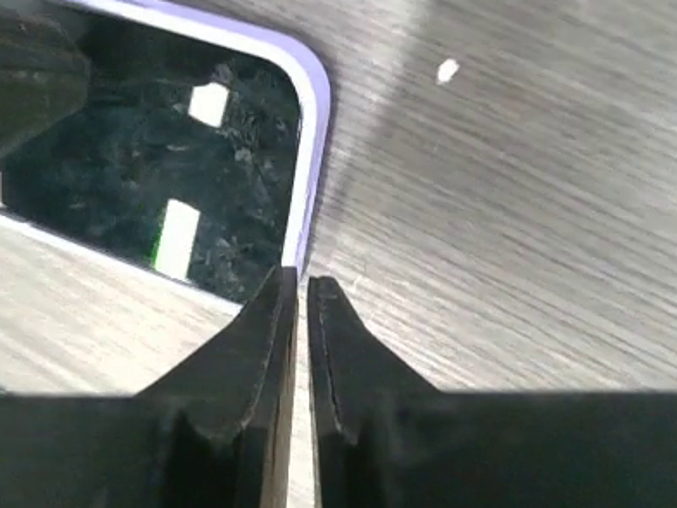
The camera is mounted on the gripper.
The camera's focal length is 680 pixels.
Prompt: Which is nearer in depth, the spot at pixel (470, 237) or the spot at pixel (353, 337)?
(A) the spot at pixel (470, 237) (B) the spot at pixel (353, 337)
Response: (B) the spot at pixel (353, 337)

Prompt: How much further from the camera does the spot at pixel (227, 75) appear to be than the spot at pixel (667, 28)?
(A) 3 cm (B) 5 cm
Response: (A) 3 cm

Prompt: I'd like to know the distance between the spot at pixel (278, 239) and the spot at pixel (470, 237).
(A) 5 cm (B) 3 cm
Response: (A) 5 cm

